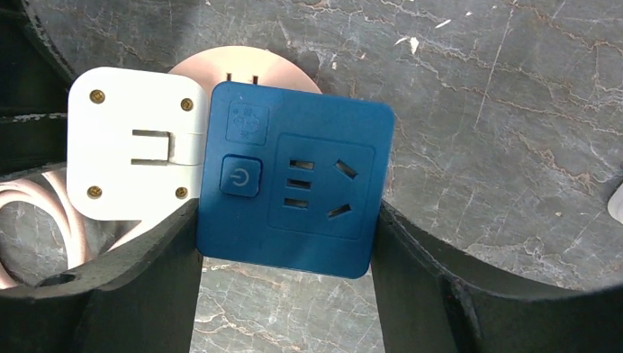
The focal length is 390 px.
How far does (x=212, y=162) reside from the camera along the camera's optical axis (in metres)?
0.123

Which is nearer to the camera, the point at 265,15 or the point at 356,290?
the point at 265,15

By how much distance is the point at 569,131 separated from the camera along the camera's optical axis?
209 mm

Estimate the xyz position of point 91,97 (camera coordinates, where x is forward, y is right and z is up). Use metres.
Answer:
(0.140, -0.082, 0.030)

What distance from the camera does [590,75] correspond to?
0.663 feet

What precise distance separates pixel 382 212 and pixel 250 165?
0.046 m

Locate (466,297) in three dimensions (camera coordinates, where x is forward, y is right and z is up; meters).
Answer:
(0.067, 0.026, -0.020)

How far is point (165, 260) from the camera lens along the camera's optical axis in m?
0.096

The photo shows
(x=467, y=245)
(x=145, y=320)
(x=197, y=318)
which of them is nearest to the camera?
(x=145, y=320)

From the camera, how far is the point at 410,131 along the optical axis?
0.214 meters

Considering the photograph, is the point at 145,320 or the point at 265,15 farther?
the point at 265,15

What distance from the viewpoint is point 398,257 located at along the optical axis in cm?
10.7

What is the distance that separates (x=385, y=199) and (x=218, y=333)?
0.138 meters

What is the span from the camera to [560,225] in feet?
0.727

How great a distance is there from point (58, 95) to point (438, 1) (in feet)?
0.610

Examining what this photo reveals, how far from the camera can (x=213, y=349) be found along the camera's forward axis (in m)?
0.254

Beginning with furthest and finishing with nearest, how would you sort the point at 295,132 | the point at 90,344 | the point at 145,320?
the point at 295,132
the point at 145,320
the point at 90,344

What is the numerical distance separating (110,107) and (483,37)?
17.9 cm

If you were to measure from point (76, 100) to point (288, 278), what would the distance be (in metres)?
0.153

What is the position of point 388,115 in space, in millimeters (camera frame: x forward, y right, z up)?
(121, 24, 19)

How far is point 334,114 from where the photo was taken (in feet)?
0.396

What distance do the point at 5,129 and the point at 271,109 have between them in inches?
4.34

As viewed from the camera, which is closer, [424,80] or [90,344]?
[90,344]
